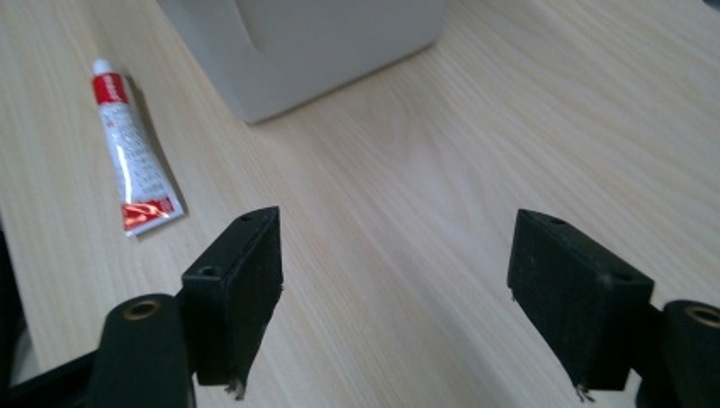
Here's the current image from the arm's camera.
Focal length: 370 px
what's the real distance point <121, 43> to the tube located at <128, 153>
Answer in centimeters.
About 12.1 cm, straight-line.
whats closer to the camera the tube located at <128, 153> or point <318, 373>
It's point <318, 373>.
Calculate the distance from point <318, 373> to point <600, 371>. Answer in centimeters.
It comes to 14.6 cm.
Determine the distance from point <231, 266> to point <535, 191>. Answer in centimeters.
It comes to 20.0 cm.
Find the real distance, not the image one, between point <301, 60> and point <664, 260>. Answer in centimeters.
About 23.3 cm apart.
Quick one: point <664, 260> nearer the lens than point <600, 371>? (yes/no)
No.
